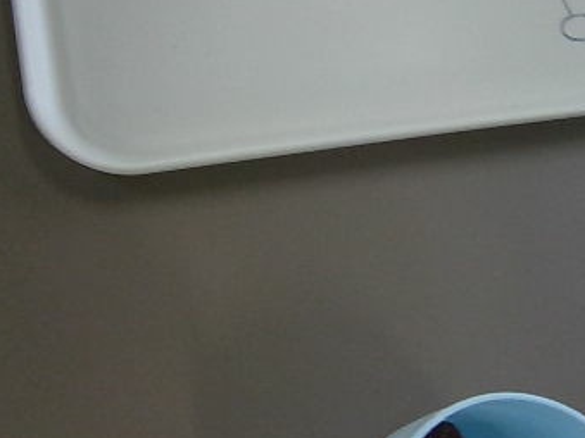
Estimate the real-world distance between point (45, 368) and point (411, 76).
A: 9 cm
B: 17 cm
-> B
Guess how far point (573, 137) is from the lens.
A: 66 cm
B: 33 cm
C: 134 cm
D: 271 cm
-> B
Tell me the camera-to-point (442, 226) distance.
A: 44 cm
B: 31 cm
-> B
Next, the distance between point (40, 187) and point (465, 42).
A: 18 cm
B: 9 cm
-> A
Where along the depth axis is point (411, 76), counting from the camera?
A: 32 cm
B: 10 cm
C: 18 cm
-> A
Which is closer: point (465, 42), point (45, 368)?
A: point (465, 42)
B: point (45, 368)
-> B
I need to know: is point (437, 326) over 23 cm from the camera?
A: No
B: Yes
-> B
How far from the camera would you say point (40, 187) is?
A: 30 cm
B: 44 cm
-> A
